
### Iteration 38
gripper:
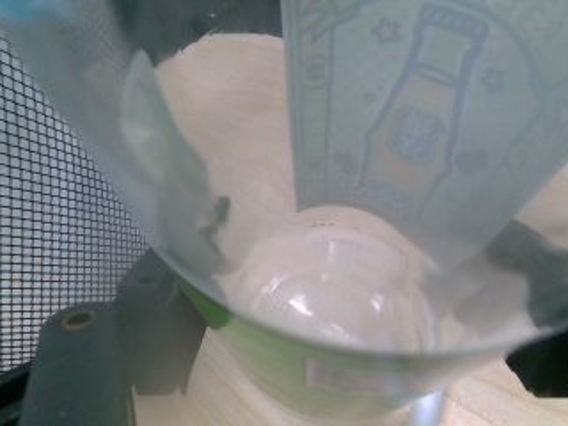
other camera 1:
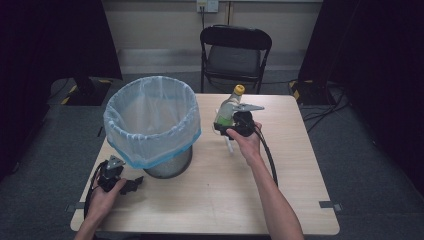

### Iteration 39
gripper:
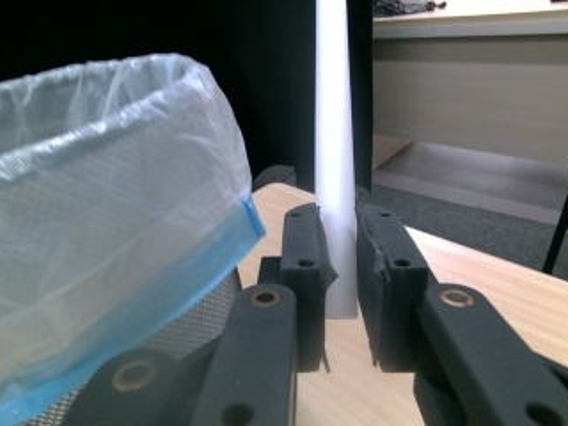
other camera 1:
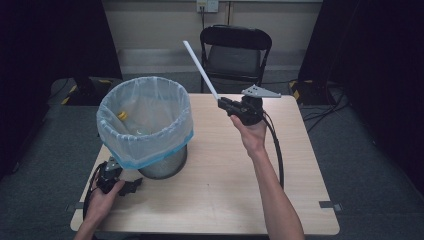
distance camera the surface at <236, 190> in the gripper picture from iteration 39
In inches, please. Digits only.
8.1
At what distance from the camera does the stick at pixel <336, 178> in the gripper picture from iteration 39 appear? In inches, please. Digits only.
4.5
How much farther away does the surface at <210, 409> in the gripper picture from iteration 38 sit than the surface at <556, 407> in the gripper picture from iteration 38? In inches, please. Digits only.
1.2
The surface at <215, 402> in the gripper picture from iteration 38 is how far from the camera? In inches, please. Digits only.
7.8
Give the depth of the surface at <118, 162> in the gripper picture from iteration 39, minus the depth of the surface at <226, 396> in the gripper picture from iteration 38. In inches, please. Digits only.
-2.0
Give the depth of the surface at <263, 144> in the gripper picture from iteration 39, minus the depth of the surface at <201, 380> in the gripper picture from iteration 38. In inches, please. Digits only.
54.2
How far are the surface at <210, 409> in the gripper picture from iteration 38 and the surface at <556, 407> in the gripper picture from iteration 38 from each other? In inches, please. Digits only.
6.4
